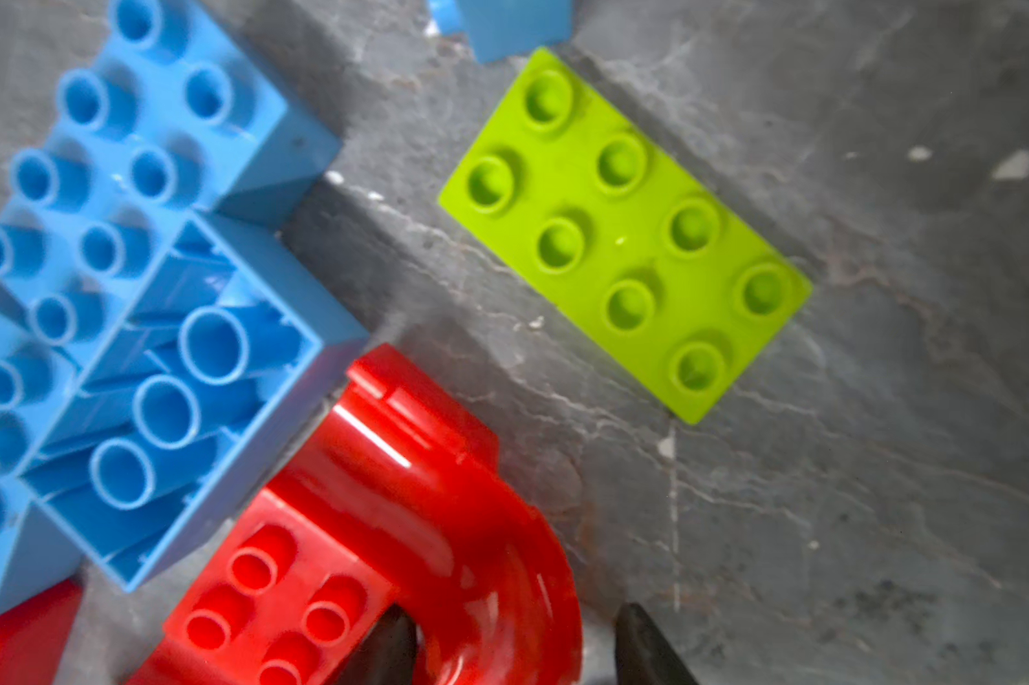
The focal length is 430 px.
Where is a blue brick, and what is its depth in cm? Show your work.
Pixel: (513, 20)
Edges: (436, 24), (572, 24)
Size in the image = 572 - 436 = 136 px
Real size: about 2.5 cm
Depth = focal length * real size / size in the image = 430 * 2.5 / 136 = 7.9 cm
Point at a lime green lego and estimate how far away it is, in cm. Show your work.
Pixel: (607, 227)
Edges: (488, 122), (754, 357)
Size in the image = sqrt((754 - 488)^2 + (357 - 122)^2) = 355 px
Real size: about 6.3 cm
Depth = focal length * real size / size in the image = 430 * 6.3 / 355 = 7.6 cm
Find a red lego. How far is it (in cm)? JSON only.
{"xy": [387, 517], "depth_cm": 8.4}
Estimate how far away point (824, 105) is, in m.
0.081
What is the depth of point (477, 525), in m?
0.083
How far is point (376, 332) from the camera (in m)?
0.097
